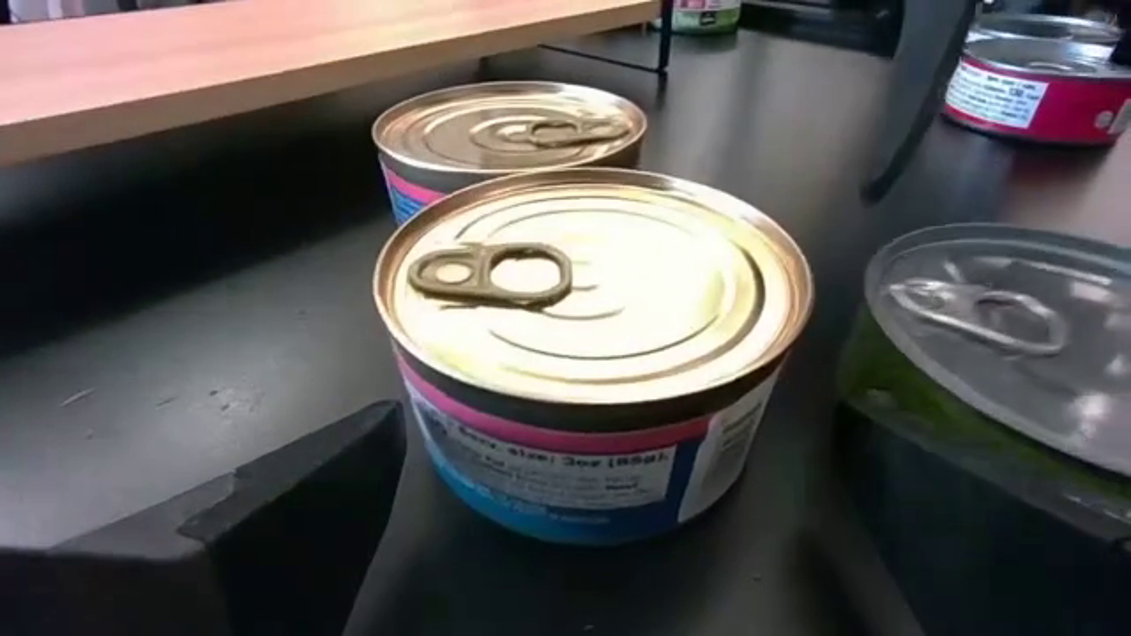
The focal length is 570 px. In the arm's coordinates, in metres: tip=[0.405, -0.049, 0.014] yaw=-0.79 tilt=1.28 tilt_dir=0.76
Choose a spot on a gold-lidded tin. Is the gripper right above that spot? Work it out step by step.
Gold-lidded tin: at (592, 336)
Going straight down, the gripper lands at: (623, 423)
Gap right in the picture: about -0.008 m
Gap up in the picture: about -0.002 m
Picture right, in the arm's axes = (cos(yaw), sin(yaw)) = (cos(-0.79), sin(-0.79)) = (0.704, -0.710)
Picture up, in the arm's axes = (-sin(yaw), cos(yaw)) = (0.710, 0.704)
Move = gap right * picture right + gap up * picture up = -0.008 * (0.704, -0.710) + (-0.002) * (0.710, 0.704) = (-0.007, 0.004) m
Goal = tip + move = (0.405, -0.049) + (-0.007, 0.004) = (0.398, -0.045) m
Distance to move = sqrt((-0.007)^2 + 0.004^2) = 0.008 m
Lined up (within 0.02 m)? 0.008 < 0.02, so yes
